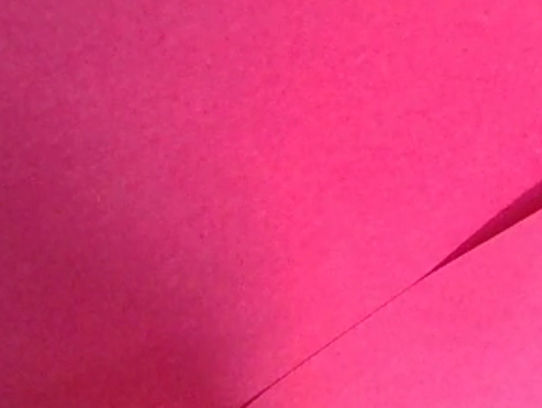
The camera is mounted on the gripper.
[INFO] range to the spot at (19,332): 7.1 centimeters
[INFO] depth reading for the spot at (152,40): 7.1 centimeters
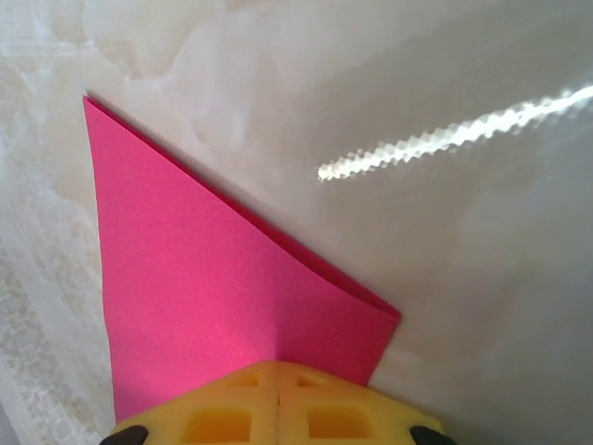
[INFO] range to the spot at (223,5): 6.7 centimeters
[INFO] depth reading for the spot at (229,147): 7.8 centimeters
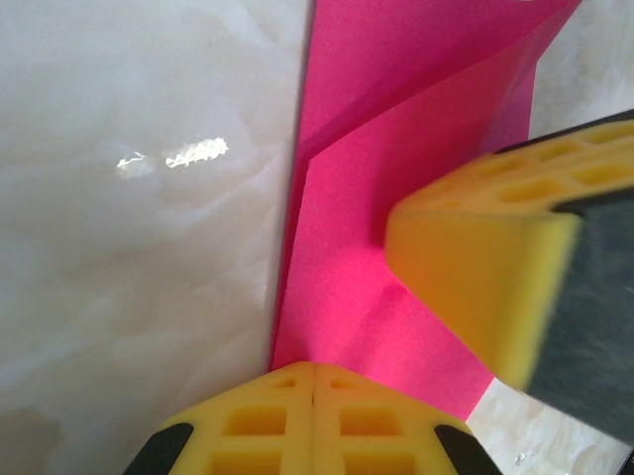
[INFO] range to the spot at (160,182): 6.7 centimeters
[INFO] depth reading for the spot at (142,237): 6.7 centimeters
